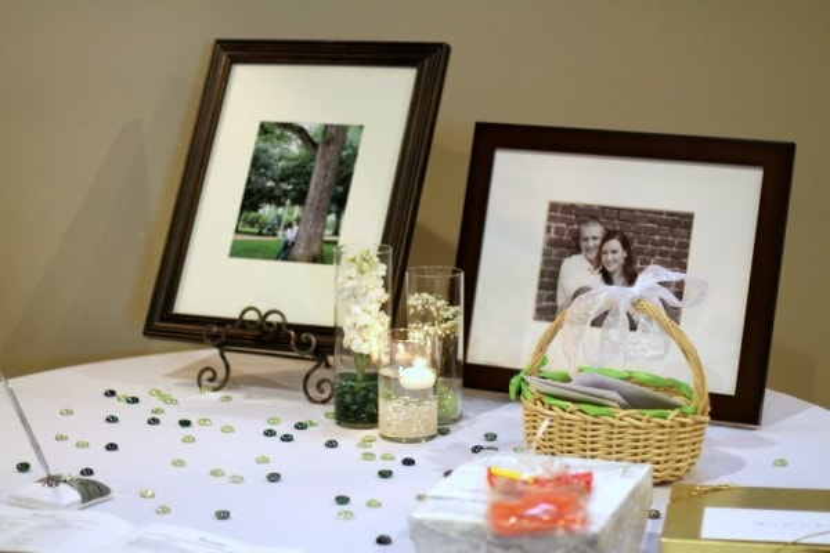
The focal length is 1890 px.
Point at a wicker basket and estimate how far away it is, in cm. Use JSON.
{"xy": [625, 423], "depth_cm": 215.0}
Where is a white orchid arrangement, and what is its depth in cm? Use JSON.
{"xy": [363, 306], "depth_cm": 237.9}
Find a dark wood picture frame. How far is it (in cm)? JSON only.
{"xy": [631, 152], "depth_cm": 249.1}
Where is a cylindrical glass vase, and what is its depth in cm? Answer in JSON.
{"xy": [360, 329], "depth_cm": 236.9}
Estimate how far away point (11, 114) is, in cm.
299.4
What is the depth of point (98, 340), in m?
3.007
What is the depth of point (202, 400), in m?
2.503
